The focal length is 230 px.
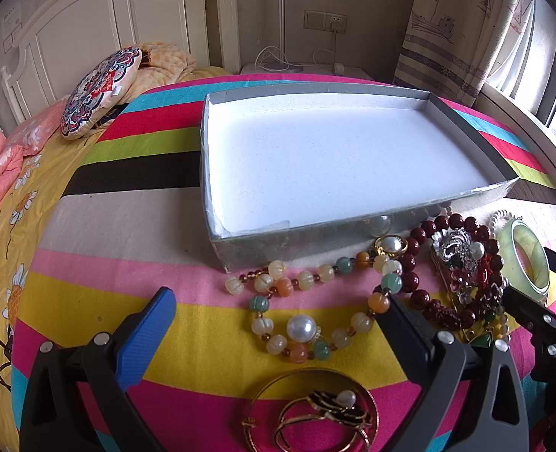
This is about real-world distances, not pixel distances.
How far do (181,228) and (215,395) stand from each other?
101mm

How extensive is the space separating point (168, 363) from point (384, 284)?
0.111 meters

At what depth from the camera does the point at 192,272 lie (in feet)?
0.406

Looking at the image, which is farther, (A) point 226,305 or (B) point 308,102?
(B) point 308,102

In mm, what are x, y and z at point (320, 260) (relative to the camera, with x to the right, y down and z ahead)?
(23, 19, 126)

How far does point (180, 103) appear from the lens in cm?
25.4

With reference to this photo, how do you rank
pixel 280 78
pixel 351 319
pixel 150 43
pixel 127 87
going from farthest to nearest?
pixel 150 43, pixel 127 87, pixel 280 78, pixel 351 319

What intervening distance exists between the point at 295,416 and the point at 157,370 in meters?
0.071

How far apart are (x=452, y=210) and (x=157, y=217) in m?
0.209

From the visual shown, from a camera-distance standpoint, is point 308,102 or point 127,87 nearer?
point 308,102

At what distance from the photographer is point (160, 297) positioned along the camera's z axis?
9.3 centimetres

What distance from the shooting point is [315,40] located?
729 mm

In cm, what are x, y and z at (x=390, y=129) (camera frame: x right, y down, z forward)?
(11.9, -10.1, 21.1)

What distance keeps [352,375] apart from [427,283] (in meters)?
0.070

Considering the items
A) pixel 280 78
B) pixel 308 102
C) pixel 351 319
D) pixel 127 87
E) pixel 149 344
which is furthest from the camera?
pixel 127 87

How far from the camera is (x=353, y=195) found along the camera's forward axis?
0.507 feet

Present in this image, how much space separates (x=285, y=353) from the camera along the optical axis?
99mm

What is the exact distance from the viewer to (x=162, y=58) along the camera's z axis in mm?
614

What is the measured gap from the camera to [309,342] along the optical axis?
9.9 cm

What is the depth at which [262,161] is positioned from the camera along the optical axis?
0.571ft

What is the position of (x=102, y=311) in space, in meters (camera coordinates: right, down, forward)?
(-0.105, 0.052, 0.105)

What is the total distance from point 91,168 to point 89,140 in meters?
0.578

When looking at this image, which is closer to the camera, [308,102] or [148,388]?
[148,388]
